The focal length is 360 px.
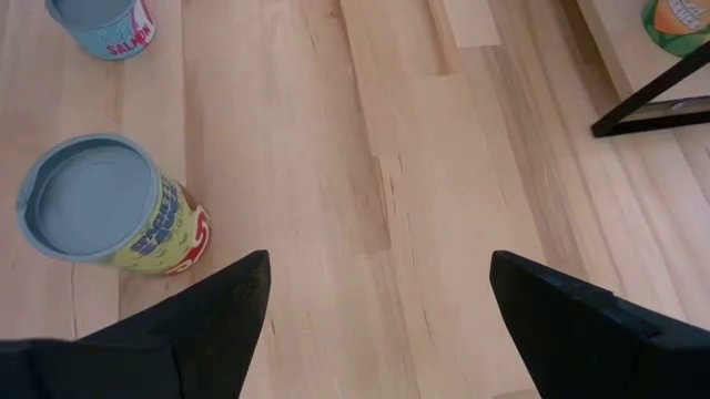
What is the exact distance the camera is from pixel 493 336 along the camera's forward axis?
24.2cm

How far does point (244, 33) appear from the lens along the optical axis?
0.996ft

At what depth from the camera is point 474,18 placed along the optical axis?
324mm

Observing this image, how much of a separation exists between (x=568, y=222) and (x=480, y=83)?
13.2 centimetres

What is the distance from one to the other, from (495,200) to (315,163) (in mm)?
139

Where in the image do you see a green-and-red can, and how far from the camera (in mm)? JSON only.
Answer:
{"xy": [105, 216], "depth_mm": 172}

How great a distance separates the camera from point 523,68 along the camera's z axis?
310 millimetres

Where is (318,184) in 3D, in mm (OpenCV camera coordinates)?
(-26, -13, 266)

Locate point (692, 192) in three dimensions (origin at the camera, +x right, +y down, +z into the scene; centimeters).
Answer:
(27.2, -0.8, 28.4)

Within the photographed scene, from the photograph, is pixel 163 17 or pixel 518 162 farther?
pixel 163 17

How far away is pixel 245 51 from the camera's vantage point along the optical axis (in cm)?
29.8

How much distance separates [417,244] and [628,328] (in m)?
0.20

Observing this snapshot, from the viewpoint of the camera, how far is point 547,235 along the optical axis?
266mm

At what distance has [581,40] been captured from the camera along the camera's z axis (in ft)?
1.06

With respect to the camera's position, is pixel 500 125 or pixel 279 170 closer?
pixel 279 170

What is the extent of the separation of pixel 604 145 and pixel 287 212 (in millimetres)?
261

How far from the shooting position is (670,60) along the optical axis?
0.26m
